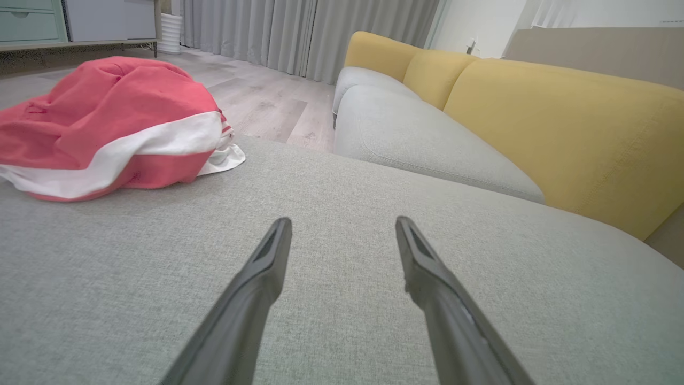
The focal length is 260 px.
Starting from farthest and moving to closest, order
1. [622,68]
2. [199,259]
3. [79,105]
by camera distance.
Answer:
[622,68] → [79,105] → [199,259]

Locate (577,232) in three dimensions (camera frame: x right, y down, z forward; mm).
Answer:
(384, 47, 412)

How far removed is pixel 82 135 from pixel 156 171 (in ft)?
0.194

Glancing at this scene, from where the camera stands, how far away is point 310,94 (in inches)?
104.43

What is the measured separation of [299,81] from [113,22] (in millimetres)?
1792

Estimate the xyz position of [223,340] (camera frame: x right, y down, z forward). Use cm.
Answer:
(-2.7, 3.0, 5.7)

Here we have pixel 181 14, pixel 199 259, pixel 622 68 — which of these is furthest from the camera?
pixel 181 14

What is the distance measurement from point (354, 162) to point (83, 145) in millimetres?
333

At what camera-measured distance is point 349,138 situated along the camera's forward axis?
803 mm

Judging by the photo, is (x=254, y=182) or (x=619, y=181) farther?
(x=619, y=181)

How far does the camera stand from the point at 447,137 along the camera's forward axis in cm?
79.4

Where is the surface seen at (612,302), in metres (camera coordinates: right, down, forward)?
(0.296, 0.108, 0.270)

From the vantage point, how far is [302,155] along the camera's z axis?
0.406m

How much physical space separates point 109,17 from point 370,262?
8.627 feet

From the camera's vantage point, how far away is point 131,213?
21.7cm

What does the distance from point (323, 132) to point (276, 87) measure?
1.136 metres

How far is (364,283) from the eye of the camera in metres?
0.212

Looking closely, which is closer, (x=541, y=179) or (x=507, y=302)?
(x=507, y=302)

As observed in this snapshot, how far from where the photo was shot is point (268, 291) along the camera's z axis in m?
0.078

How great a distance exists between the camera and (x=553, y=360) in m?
0.196

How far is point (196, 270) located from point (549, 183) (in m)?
0.925

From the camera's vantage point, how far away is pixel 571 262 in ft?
1.030

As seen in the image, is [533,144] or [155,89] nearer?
[155,89]
